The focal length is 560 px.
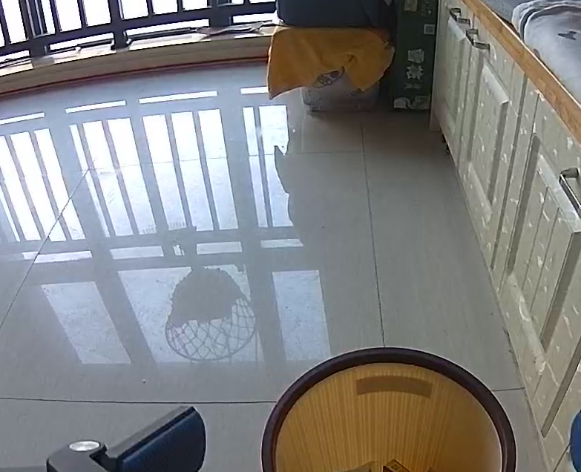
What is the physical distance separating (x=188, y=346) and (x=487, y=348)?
0.53 meters

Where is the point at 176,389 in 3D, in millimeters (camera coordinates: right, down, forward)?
(-198, 253, 896)

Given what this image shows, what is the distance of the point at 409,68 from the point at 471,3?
0.64 meters

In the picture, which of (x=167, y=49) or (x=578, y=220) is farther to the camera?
(x=167, y=49)

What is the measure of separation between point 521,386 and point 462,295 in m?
0.23

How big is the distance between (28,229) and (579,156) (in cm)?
128.3

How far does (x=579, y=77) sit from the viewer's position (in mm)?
471

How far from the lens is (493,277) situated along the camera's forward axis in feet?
3.05

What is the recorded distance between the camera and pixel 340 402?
0.61 metres

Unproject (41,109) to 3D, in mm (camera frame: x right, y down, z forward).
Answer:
(-995, -506, 2000)

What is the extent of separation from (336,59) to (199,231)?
62.4 cm

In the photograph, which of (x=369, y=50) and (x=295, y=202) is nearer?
(x=295, y=202)

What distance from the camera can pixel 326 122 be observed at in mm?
1623

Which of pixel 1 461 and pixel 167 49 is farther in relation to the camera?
pixel 167 49

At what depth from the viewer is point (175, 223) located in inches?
50.62

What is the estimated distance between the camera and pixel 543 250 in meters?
0.67

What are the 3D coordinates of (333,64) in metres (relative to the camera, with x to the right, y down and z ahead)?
(0.108, -0.479, 1.490)

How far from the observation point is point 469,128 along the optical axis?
108.5 cm

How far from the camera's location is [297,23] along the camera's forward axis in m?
1.48

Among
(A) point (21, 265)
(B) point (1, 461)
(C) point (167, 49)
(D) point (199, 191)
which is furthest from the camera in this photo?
(C) point (167, 49)

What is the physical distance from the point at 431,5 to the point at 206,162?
751 millimetres

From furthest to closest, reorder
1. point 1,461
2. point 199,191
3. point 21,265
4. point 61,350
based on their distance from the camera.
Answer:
point 199,191 → point 21,265 → point 61,350 → point 1,461

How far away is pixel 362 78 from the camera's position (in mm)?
1510
